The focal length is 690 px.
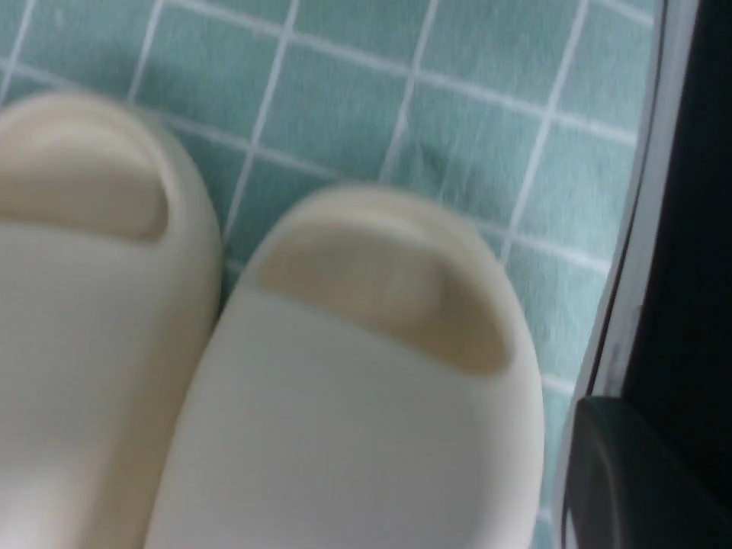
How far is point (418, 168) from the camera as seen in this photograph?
241 mm

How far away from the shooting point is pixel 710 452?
3.67 inches

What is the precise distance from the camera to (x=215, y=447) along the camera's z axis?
18.1cm

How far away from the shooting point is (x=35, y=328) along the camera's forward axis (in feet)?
0.65

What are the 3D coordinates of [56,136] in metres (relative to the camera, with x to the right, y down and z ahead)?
(-0.102, -0.045, 0.229)

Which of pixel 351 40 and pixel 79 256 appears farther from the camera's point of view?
pixel 351 40

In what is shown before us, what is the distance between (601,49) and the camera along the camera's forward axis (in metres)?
0.24

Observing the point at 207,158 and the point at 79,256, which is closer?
the point at 79,256

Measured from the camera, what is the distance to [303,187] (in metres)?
0.24

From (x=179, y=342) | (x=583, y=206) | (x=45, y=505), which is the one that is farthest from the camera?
(x=583, y=206)

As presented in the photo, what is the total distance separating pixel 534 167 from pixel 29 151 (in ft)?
0.56

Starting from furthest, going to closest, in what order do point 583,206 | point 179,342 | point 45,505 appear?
point 583,206 → point 179,342 → point 45,505

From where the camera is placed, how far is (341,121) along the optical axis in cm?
24.3

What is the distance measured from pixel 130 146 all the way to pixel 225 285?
56 millimetres

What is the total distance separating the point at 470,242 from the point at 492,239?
2.1 centimetres

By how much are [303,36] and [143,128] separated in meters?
0.07

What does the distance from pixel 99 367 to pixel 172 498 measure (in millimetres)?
46

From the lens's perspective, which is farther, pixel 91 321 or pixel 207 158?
pixel 207 158

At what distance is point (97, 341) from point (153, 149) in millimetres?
67

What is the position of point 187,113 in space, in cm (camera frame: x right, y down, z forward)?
(-6.4, -5.8, 24.7)

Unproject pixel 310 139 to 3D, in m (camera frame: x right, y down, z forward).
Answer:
(-0.019, -0.047, 0.244)

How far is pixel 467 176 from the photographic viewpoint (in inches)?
9.49

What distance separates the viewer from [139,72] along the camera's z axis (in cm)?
25.0
